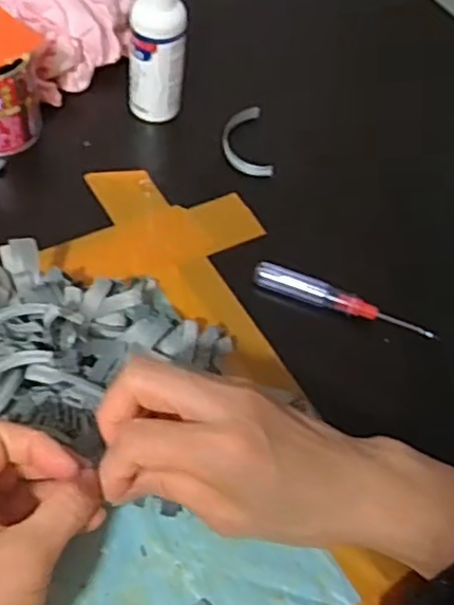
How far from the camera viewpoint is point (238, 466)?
0.31 m

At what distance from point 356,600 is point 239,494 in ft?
0.37

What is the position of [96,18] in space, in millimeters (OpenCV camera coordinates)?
(-103, -222, 555)

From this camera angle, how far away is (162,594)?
0.37 metres

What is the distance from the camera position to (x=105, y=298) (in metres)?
0.42

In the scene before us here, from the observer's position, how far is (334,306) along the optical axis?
0.47m

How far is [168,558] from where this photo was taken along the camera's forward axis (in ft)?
1.24

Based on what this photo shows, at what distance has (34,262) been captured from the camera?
0.43 m

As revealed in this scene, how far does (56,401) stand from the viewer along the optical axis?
40.8 cm

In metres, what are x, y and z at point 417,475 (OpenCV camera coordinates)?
(0.087, 0.080, 0.344)

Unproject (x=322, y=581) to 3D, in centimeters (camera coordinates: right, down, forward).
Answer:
(4.8, 14.3, 37.9)

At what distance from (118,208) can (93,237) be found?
1.15 inches

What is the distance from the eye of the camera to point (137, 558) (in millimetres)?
376

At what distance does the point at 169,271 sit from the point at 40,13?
0.769ft

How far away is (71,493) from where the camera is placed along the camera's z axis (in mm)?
316
